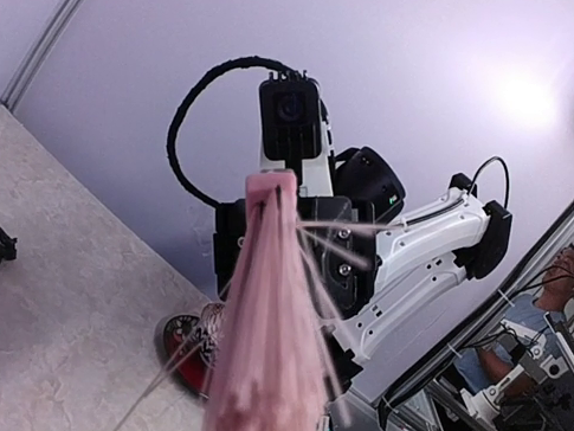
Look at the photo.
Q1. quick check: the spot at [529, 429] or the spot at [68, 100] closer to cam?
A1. The spot at [68, 100]

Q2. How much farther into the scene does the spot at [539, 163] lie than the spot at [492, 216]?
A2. About 18.9 cm

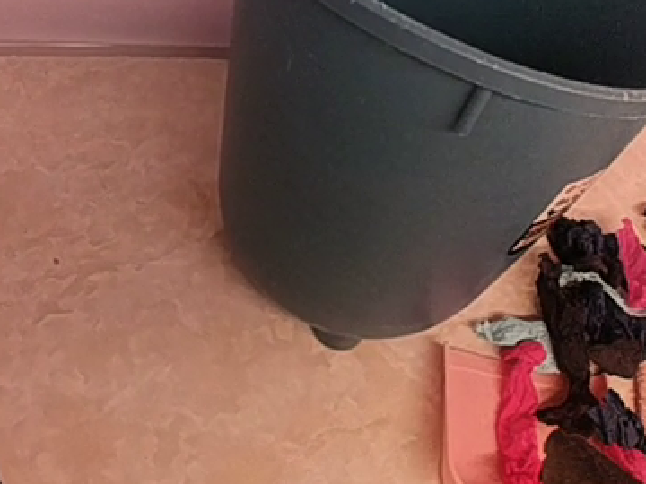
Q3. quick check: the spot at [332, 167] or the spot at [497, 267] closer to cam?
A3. The spot at [332, 167]

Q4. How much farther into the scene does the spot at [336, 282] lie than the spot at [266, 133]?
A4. About 5.2 cm

